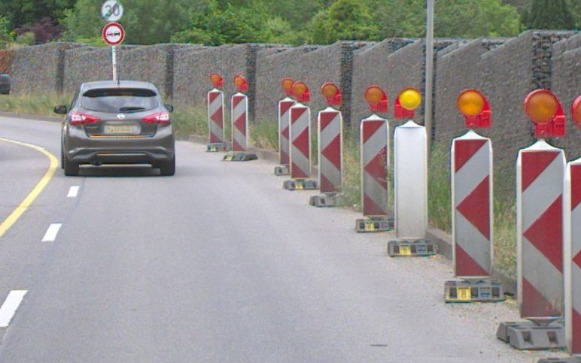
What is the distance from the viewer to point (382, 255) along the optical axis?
78.6 ft

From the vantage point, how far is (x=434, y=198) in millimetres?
23918

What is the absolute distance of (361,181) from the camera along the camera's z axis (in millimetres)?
32463

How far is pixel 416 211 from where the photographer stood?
23.9m

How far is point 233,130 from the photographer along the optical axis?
167ft

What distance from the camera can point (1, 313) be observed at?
18343 mm

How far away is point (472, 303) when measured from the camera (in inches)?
742

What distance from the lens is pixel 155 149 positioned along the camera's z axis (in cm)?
4018
